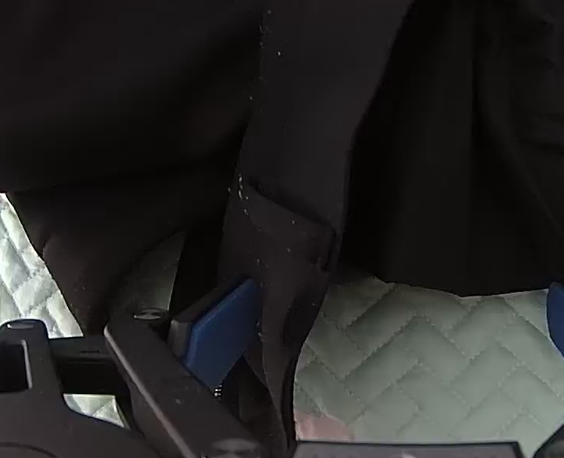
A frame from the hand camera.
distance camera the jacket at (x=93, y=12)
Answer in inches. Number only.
7
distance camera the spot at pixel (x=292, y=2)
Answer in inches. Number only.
6
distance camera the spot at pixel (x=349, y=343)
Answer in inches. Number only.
9
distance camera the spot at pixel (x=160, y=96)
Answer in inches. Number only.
7
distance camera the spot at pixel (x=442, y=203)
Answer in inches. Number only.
7
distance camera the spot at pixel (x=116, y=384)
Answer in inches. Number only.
4
